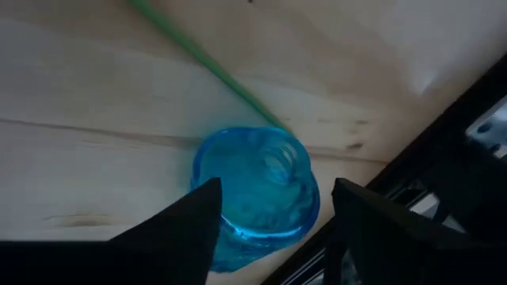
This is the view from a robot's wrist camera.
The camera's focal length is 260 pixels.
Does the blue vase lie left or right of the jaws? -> left
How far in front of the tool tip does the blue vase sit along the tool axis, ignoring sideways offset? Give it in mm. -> The blue vase is 28 mm ahead.
